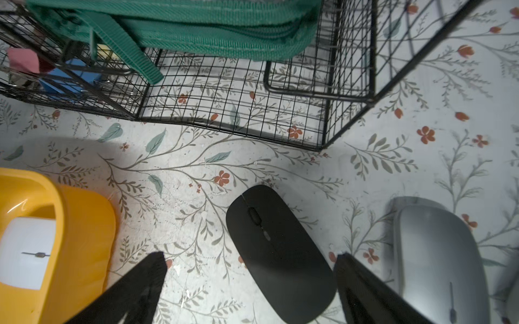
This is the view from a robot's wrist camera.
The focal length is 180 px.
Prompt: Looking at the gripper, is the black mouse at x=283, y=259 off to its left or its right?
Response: right

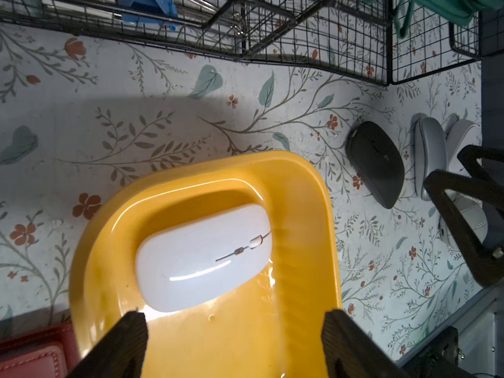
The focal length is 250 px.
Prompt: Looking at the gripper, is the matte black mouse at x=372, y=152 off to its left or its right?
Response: right

